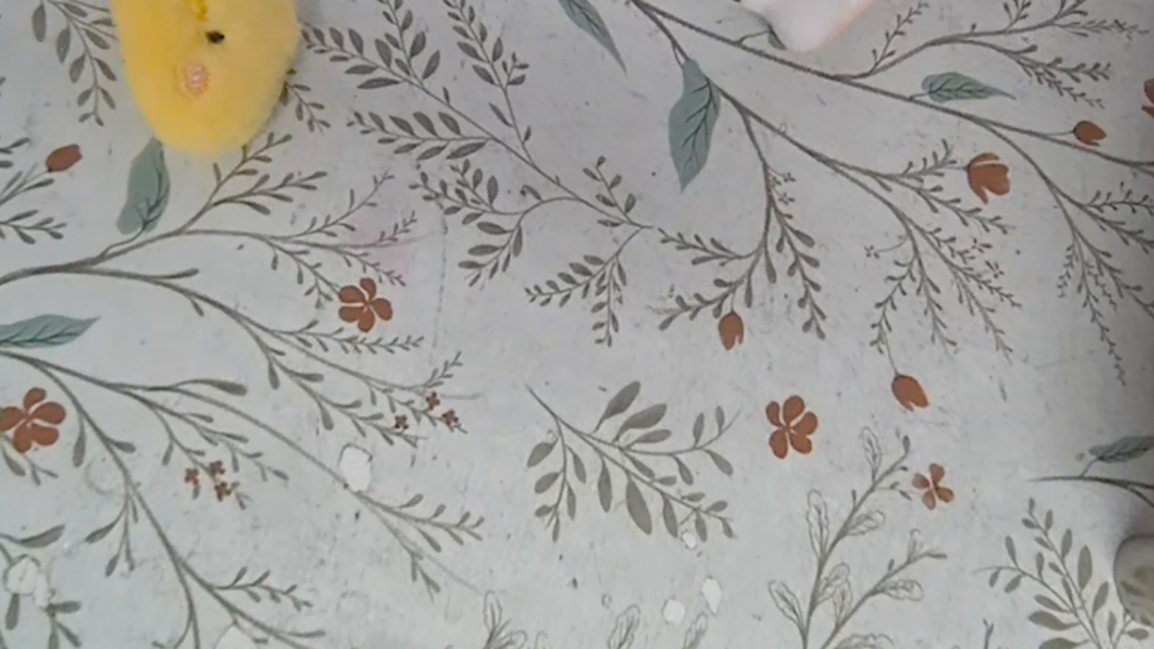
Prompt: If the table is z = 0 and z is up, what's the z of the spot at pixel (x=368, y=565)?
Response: 0.0 inches

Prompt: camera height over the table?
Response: 10.9 inches

